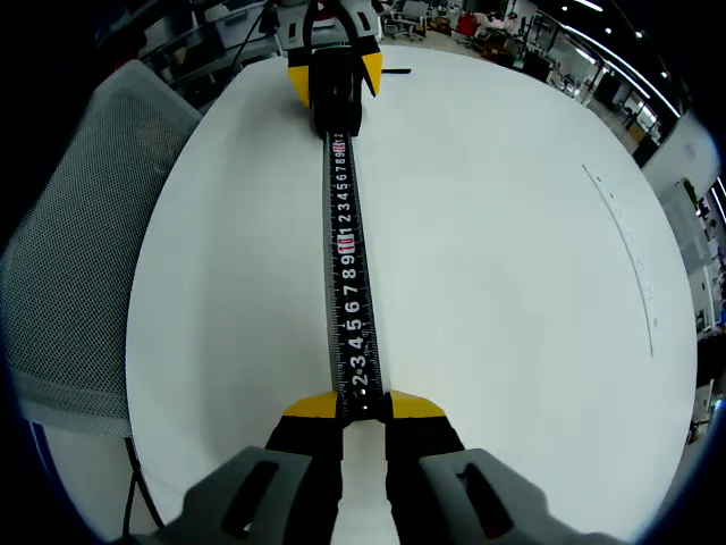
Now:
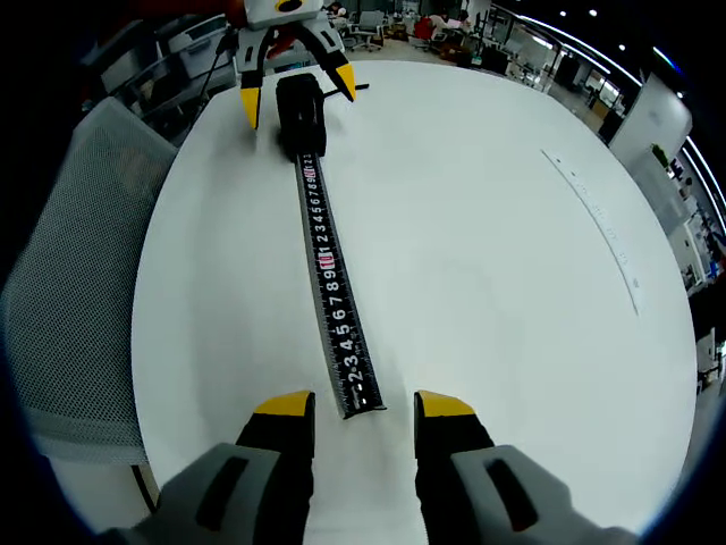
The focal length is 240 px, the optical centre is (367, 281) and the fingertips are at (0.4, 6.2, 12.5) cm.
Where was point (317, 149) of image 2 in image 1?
[350, 128]
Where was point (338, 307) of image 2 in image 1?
[352, 298]
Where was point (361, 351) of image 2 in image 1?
[370, 352]
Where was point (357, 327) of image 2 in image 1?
[370, 324]
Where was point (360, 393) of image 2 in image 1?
[363, 399]
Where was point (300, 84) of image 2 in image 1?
[338, 56]
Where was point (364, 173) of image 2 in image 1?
[398, 158]
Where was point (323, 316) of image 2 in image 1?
[334, 307]
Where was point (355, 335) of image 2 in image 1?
[367, 333]
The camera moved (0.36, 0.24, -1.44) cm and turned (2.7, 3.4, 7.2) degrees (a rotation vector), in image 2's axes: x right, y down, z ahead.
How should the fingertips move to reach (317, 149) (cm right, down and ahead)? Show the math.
Match in image 1: (350, 128)
Lens distortion: too large to triangulate
Depth by eye ≈ 21.3 cm
Right of the camera ≈ -5.1 cm
Down from the camera ≈ -13.3 cm
Offset = (right, down, depth) - fingertips = (-5.1, -13.3, 21.3) - (0.4, 6.2, 12.5) = (-5.5, -19.5, 8.8) cm
Between the fingers? no
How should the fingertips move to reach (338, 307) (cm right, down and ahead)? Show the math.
Match in image 1: (352, 298)
Lens distortion: small
Without the rotation = (352, 298) rotated by (-2.7, -3.4, -7.2) degrees = (341, 312)
Parallax in y = 312 - 307 = 5 px, too small to triangulate
Depth by eye ≈ 15.0 cm
Right of the camera = (x - centre x) · depth / focal length = (338 - 367) · 15.0 / 240 = -1.8 cm
Down from the camera = (y - centre y) · depth / focal length = (307 - 281) · 15.0 / 240 = 1.6 cm
Offset = (right, down, depth) - fingertips = (-1.8, 1.6, 15.0) - (0.4, 6.2, 12.5) = (-2.2, -4.6, 2.5) cm
Between the fingers? no
